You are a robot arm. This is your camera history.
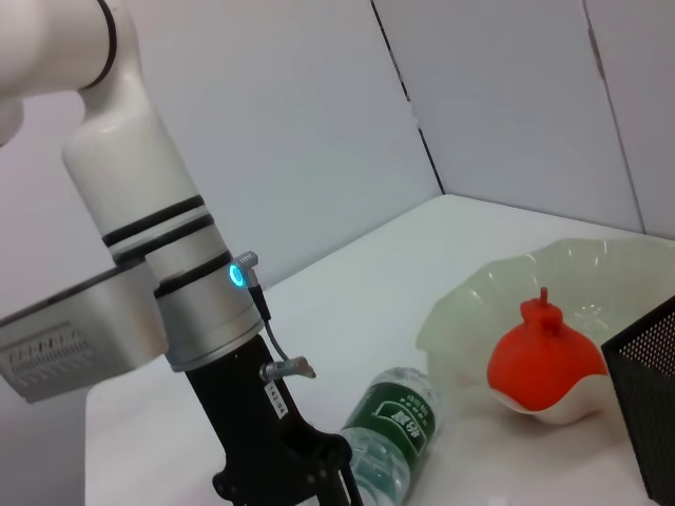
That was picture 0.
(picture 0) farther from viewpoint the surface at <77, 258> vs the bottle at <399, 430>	surface at <77, 258>
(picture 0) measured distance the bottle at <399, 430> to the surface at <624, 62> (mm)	376
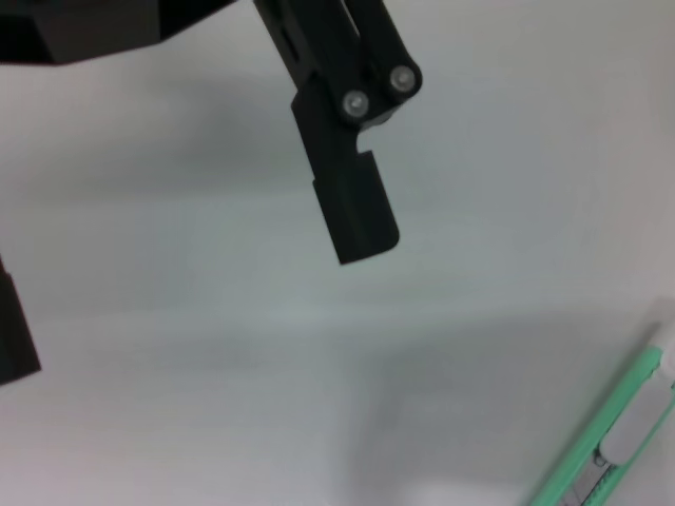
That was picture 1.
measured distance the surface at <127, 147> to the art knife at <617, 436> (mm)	181
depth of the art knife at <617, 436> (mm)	192
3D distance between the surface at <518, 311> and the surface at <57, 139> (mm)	163
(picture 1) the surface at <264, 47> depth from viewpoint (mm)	225
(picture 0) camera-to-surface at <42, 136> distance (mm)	801
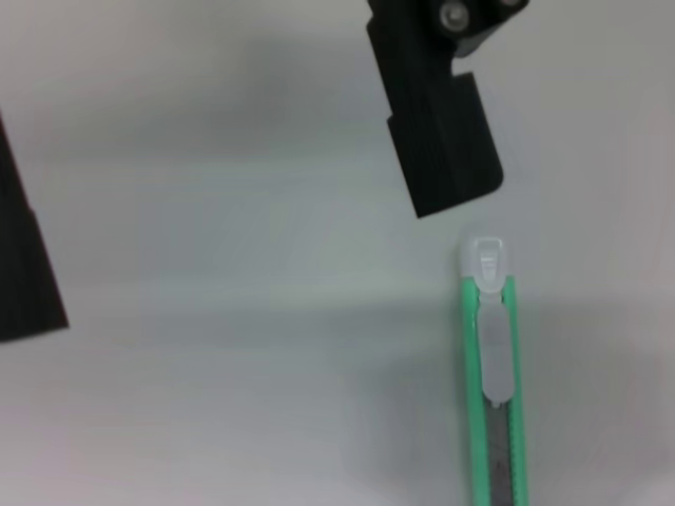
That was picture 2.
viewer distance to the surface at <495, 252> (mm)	199
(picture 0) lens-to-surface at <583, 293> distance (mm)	560
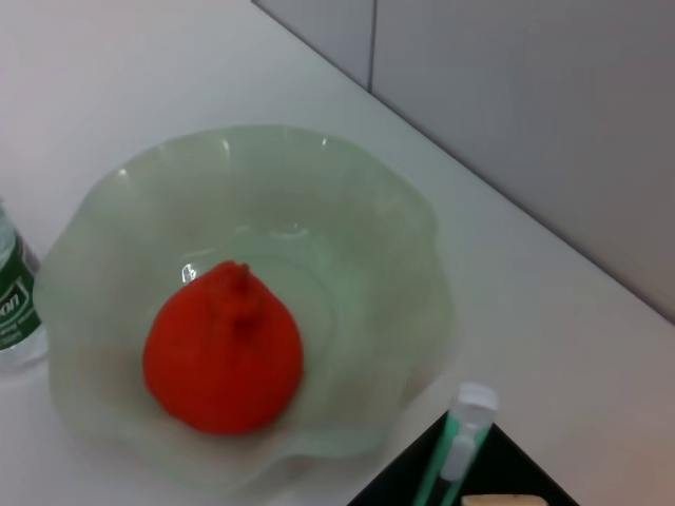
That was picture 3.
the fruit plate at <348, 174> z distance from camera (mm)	398
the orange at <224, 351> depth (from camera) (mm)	309
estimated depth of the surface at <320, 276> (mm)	404
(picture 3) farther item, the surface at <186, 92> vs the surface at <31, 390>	surface at <186, 92>
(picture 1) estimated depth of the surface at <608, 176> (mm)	216
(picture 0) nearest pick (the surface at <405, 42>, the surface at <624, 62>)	surface at <624, 62>
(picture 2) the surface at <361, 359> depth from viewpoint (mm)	195
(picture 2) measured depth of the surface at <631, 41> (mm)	217
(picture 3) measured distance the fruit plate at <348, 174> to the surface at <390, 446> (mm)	164
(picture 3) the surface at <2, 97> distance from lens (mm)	496
